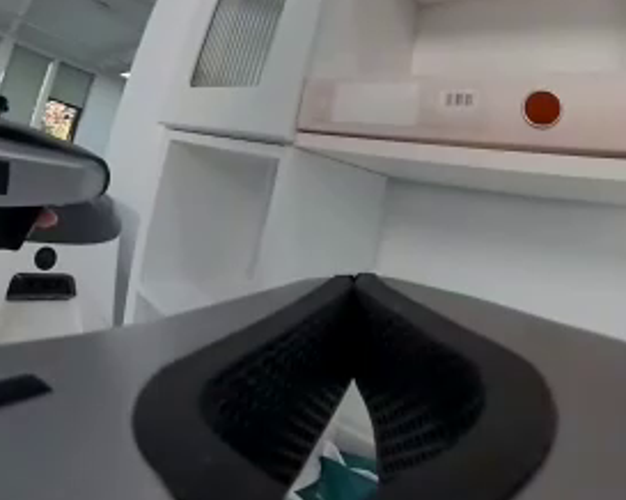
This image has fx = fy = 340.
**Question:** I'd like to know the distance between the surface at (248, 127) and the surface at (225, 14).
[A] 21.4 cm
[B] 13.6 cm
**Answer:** A

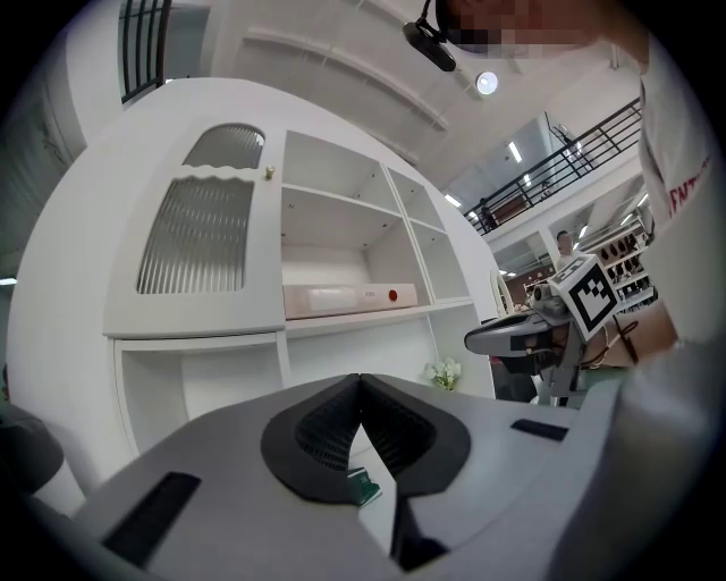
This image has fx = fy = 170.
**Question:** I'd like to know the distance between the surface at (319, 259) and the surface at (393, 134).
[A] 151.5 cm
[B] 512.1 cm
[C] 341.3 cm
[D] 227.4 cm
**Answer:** B

